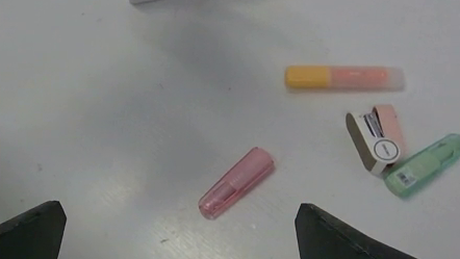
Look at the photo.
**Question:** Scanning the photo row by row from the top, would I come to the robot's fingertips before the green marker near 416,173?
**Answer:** No.

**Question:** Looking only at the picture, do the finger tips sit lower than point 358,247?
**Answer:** No.

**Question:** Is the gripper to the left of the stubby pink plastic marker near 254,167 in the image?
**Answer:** Yes.

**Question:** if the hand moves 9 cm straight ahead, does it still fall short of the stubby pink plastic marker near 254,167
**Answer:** Yes.

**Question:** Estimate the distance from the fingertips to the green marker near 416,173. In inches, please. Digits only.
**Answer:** 12

